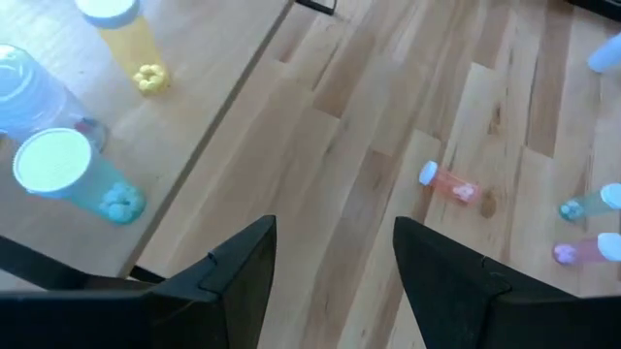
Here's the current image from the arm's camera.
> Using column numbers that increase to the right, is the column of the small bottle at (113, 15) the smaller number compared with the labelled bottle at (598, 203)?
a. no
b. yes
b.
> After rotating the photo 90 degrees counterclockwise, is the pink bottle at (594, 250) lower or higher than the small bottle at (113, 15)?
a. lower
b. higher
b.
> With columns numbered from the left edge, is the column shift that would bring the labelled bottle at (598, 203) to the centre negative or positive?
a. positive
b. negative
b.
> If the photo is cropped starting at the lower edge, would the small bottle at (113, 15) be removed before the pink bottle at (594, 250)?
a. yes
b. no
b.
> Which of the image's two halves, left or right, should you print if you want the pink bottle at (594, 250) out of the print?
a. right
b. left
b.
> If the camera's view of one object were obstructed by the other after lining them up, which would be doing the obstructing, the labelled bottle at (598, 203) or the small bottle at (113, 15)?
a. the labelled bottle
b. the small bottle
b.
